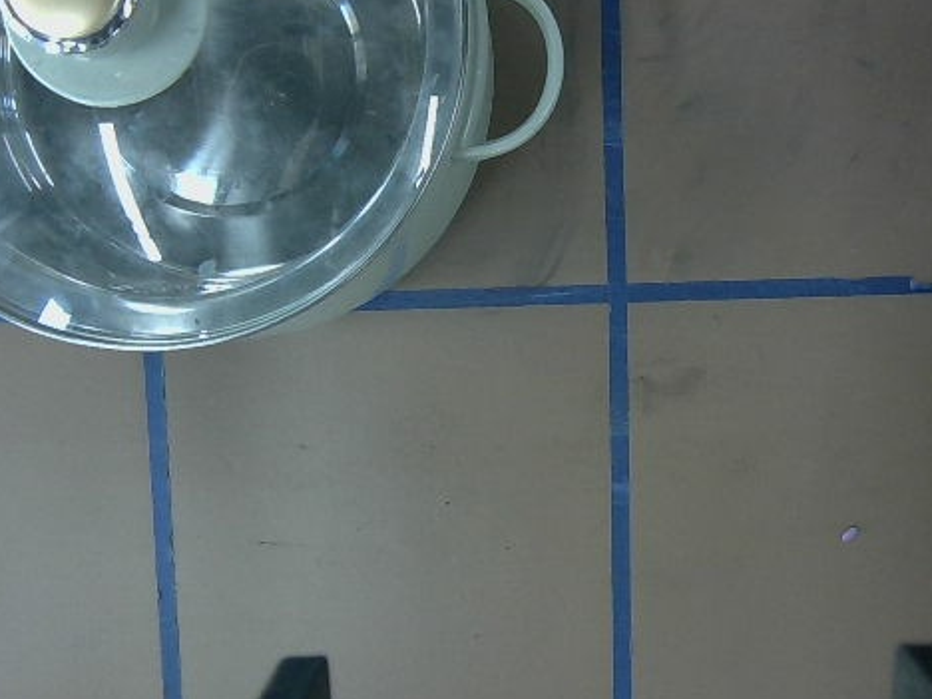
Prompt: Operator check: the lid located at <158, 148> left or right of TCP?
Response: left

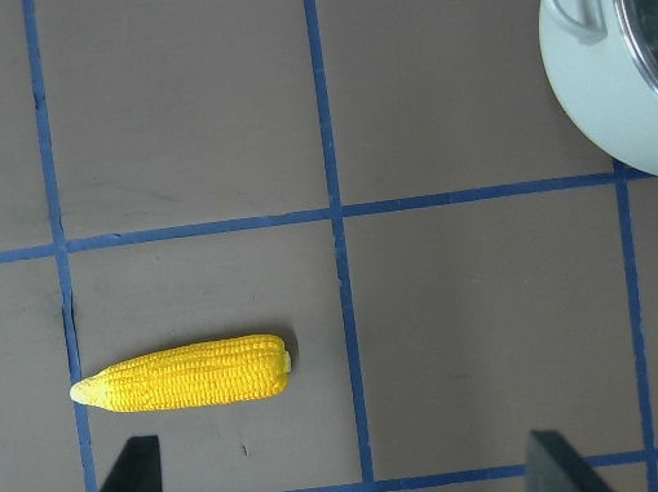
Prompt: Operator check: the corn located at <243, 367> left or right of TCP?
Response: left

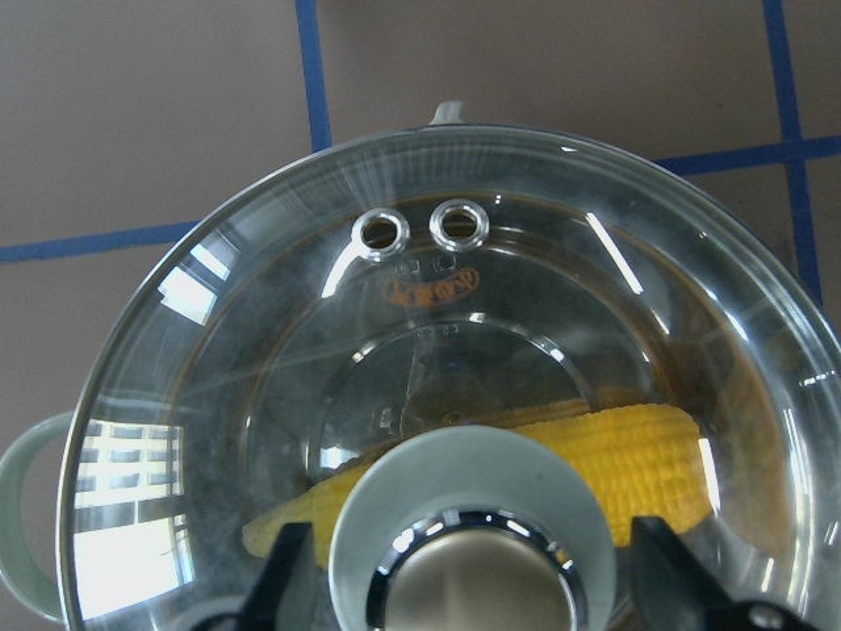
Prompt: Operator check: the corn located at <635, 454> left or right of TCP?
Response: right

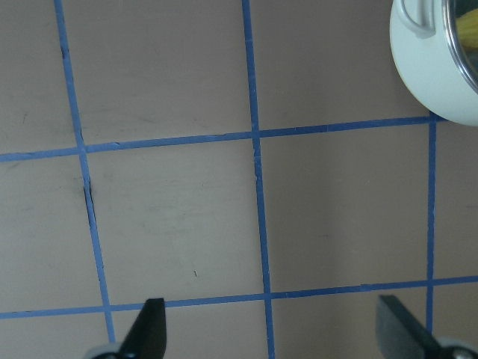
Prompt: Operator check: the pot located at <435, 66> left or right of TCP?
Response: right

